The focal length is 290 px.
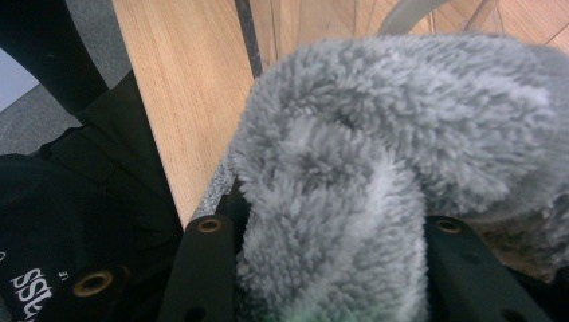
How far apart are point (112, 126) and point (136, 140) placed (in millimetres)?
32

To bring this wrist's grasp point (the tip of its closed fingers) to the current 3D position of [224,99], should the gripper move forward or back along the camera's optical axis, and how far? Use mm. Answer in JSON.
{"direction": "forward", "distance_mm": 82}

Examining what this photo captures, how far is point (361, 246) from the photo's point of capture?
0.208 ft

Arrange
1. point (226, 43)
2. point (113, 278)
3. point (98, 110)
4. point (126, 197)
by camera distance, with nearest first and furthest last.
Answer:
point (113, 278) → point (226, 43) → point (126, 197) → point (98, 110)

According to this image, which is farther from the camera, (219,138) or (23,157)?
(23,157)

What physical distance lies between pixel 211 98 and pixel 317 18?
0.327ft

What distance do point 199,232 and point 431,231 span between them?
5.7 centimetres

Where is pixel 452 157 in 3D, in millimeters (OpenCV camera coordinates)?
(42, -1, 71)

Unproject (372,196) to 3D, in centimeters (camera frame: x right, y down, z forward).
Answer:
(2.0, 0.8, 6.7)

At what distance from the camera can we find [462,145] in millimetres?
71

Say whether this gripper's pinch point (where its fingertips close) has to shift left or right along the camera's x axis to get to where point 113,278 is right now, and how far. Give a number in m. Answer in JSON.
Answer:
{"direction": "left", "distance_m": 0.045}

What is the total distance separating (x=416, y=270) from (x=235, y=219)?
1.80 inches

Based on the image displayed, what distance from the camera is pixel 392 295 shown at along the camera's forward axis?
0.200ft

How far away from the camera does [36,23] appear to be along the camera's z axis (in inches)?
11.38

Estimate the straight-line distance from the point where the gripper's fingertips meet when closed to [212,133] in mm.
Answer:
95

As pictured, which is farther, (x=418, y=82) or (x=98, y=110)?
(x=98, y=110)

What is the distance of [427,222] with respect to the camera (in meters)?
0.075

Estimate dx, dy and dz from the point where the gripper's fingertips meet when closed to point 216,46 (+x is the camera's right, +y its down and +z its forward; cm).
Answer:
(-5.7, -9.2, 9.9)

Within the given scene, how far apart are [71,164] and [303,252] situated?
289 mm

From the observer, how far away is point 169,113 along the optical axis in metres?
0.193

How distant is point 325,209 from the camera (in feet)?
0.219

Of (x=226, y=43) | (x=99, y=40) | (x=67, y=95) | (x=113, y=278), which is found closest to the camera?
(x=113, y=278)

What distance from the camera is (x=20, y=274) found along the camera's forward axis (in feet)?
0.629

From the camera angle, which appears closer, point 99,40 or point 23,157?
point 23,157

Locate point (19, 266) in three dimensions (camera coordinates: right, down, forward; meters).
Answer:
(-0.177, 0.070, 0.194)

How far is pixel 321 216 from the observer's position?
67 mm
